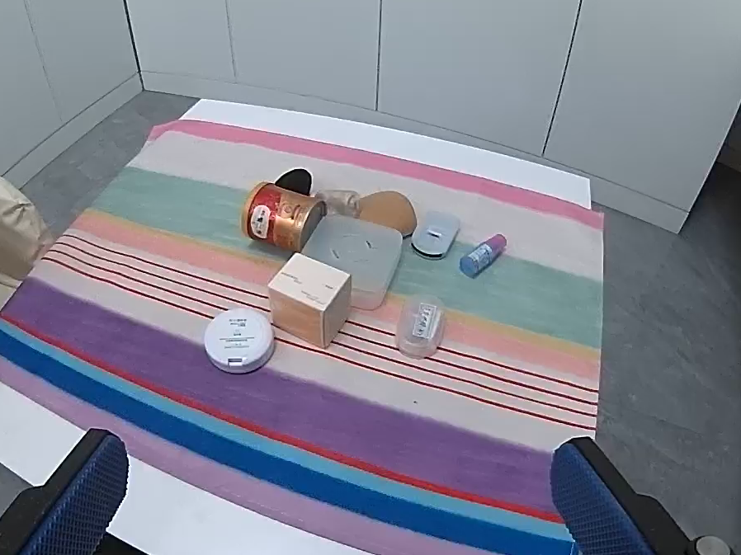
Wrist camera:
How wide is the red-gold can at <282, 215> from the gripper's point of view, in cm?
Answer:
6.8 centimeters
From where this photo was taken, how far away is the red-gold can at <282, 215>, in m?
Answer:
0.443 meters
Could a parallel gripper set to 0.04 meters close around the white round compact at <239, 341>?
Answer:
No
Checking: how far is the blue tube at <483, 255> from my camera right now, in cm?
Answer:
45.5 centimeters
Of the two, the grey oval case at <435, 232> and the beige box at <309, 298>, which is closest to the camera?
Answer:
The beige box
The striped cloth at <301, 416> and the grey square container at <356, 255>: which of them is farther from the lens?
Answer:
The grey square container
